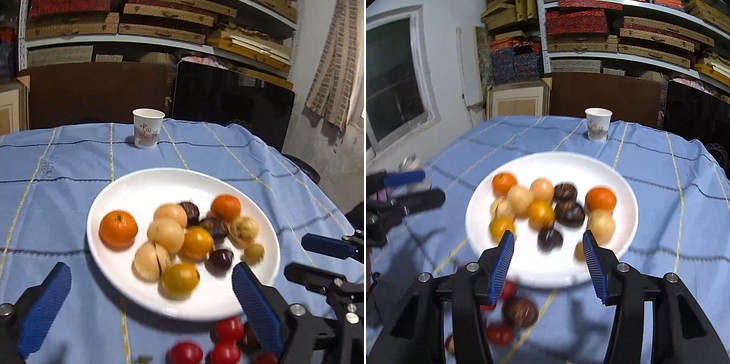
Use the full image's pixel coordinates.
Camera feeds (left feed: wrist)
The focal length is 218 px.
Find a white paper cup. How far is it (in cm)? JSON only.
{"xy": [148, 128], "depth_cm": 46.4}
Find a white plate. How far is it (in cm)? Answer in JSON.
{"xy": [119, 193], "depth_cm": 31.7}
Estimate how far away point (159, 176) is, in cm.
36.1
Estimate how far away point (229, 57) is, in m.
1.15
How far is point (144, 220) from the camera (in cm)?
30.9
